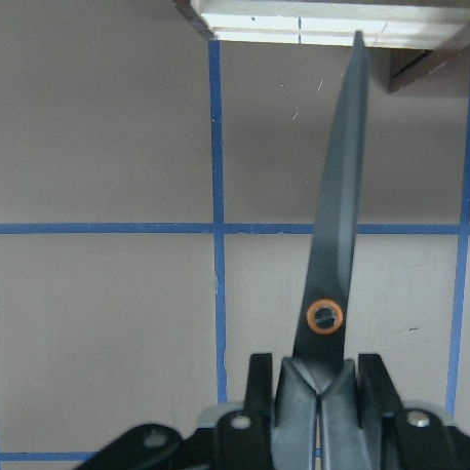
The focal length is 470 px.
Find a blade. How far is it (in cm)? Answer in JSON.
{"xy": [317, 349], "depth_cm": 14.2}
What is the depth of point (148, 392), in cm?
47.7
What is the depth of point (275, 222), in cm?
45.7
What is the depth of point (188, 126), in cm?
43.9
